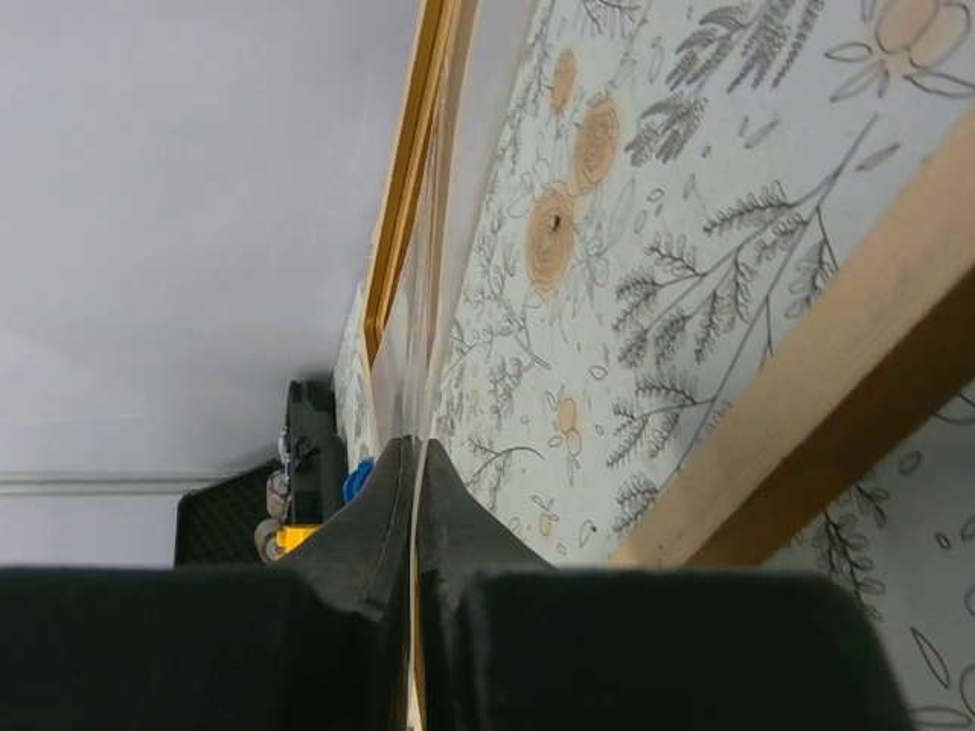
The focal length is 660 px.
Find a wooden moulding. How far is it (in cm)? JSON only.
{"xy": [943, 288], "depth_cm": 8.2}
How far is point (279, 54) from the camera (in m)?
0.429
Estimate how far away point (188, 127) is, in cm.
47.1
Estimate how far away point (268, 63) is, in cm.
43.4
